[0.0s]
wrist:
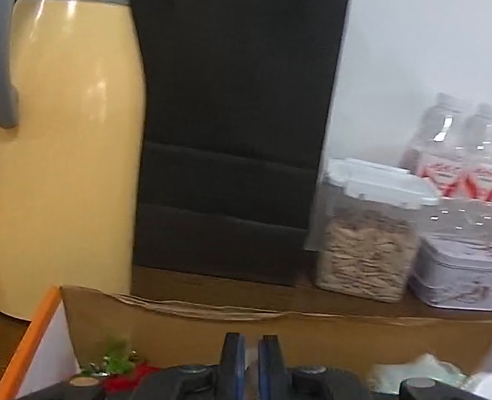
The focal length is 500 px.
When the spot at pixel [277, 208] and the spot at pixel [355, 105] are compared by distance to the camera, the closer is the spot at pixel [277, 208].
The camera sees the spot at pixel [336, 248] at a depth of 20 inches.
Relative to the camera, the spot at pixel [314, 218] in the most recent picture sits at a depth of 21 inches.
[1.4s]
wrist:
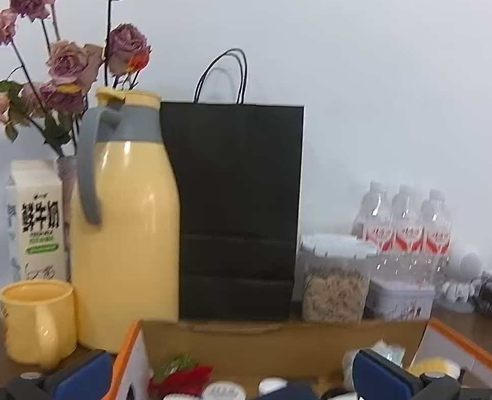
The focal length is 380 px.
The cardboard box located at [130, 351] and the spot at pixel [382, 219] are 20 inches apart.
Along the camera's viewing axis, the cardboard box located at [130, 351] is 11 inches out.
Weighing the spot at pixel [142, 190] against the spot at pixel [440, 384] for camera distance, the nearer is the spot at pixel [440, 384].
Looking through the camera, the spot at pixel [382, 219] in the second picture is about 26 inches away.
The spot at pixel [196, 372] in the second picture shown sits 12 inches from the camera.
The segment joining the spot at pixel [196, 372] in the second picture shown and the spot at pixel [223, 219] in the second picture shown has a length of 11 inches.
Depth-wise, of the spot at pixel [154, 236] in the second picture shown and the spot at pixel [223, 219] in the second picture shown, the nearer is the spot at pixel [154, 236] in the second picture shown.
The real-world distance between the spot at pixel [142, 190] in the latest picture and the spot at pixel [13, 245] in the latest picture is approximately 10 inches.
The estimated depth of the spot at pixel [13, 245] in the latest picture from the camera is 19 inches.
